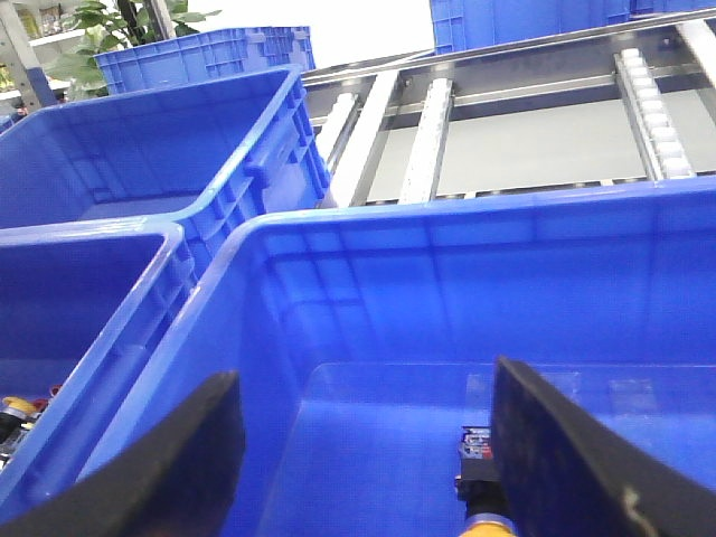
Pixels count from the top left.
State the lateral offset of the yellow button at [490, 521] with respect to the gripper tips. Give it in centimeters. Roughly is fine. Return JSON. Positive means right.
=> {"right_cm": 8}
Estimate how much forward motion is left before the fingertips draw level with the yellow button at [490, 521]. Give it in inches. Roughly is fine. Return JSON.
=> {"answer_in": 6}
